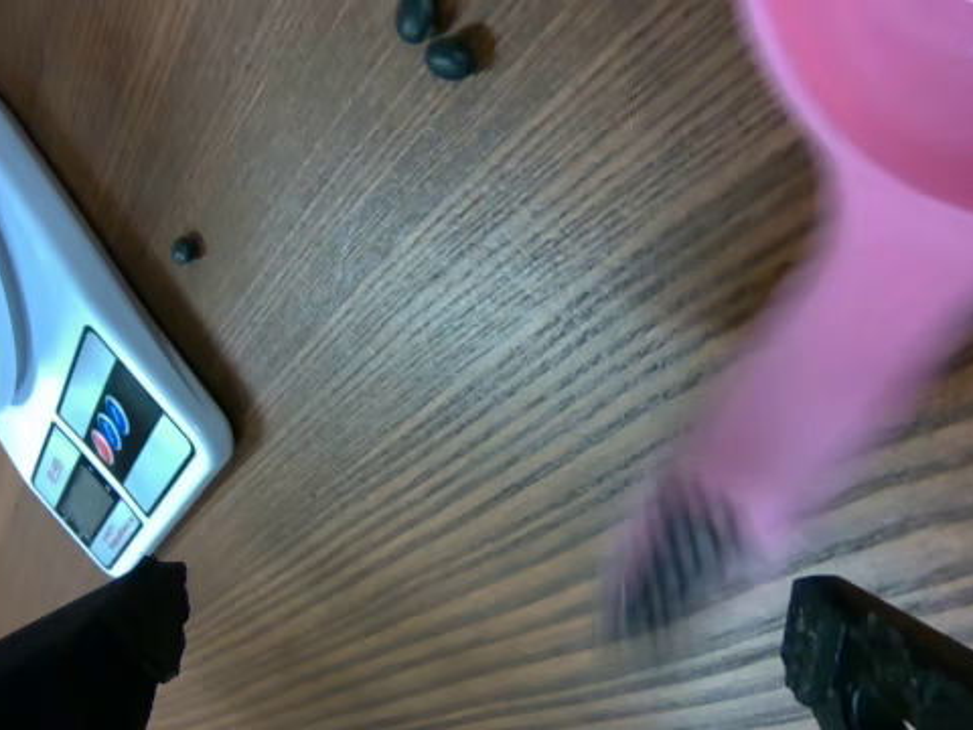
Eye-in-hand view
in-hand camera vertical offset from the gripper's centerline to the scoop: up by 67 mm
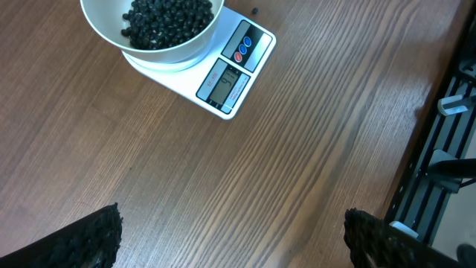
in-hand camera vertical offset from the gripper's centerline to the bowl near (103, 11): up by 79 mm
